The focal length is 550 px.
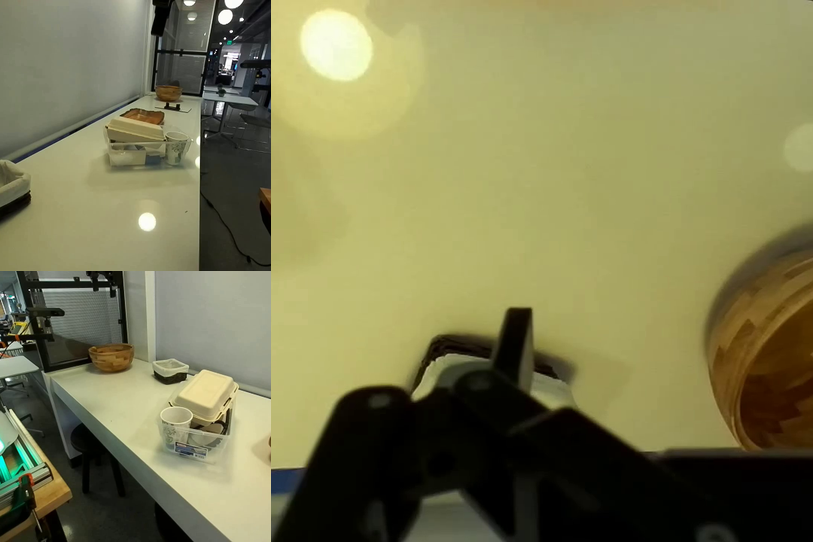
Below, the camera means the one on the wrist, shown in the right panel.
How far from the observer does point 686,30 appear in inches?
20.87

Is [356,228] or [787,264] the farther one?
[787,264]

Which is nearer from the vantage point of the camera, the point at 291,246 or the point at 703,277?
the point at 291,246

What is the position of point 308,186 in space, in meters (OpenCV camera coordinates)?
(-0.219, -0.079, 0.538)

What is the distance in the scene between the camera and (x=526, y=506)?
3.88 inches

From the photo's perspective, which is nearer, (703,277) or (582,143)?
(582,143)

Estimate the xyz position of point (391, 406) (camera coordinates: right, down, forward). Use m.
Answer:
(-0.028, 0.026, 0.107)

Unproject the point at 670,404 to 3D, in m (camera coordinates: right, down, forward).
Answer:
(0.191, 0.198, 0.806)

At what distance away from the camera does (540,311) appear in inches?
26.36

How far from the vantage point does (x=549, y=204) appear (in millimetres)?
597

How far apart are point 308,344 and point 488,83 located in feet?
1.134

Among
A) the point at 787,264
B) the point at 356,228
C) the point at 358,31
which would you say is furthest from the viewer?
the point at 787,264

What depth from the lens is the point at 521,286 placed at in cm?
64.5

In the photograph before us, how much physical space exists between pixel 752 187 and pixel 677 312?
18.4cm

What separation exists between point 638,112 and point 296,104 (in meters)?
0.321

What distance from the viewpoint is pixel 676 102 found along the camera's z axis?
0.566 m

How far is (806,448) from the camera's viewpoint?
70.6cm

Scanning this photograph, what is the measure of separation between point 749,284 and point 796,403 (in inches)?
7.56

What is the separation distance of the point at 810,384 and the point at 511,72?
58.2cm

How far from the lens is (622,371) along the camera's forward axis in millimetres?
749

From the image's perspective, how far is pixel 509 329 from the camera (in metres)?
0.142

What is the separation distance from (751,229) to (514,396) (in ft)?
2.044

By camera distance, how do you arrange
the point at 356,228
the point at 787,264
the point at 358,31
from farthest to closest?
the point at 787,264 > the point at 356,228 > the point at 358,31
